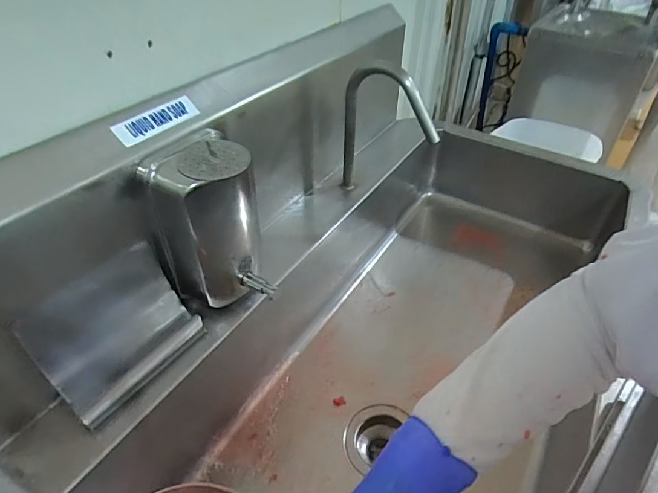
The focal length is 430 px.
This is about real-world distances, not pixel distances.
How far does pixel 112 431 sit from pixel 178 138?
320 mm

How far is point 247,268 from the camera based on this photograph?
0.569 metres

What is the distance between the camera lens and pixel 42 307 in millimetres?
436

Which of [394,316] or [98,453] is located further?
[394,316]

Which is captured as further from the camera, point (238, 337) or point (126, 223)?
point (238, 337)

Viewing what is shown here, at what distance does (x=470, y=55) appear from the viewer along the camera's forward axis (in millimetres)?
1574

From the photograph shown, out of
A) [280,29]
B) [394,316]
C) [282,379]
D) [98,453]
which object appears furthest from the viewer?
[280,29]

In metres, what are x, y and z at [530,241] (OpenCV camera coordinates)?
(0.470, -0.010, 0.968)

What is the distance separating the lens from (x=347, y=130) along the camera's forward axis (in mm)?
743

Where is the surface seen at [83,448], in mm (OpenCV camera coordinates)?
(-245, 204, 456)

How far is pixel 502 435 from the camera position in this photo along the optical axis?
1.067ft

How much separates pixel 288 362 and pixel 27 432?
0.363 m

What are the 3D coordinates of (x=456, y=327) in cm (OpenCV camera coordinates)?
(24.0, 15.2, 79.0)

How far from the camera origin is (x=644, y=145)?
195.0 centimetres

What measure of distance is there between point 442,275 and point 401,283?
9.3 cm

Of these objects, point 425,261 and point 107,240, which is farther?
point 425,261

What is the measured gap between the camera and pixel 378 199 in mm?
1121

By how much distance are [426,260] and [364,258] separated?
0.451 ft

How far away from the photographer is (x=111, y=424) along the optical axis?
473 millimetres

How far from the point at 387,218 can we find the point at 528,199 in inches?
14.31

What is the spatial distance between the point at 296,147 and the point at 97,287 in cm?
38.8

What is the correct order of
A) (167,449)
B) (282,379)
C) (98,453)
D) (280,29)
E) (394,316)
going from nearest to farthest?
(98,453) → (167,449) → (282,379) → (394,316) → (280,29)

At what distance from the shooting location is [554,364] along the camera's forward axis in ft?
1.056
